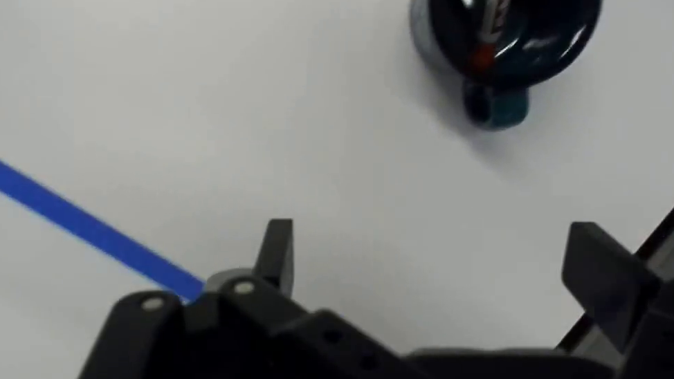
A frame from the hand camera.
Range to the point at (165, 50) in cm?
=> The point at (165, 50) sits about 38.1 centimetres away.
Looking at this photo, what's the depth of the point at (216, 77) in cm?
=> It's 38.8 centimetres away.
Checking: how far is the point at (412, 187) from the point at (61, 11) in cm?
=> Looks like 29.9 centimetres.
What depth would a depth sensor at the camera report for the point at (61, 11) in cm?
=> 37.1 centimetres from the camera.
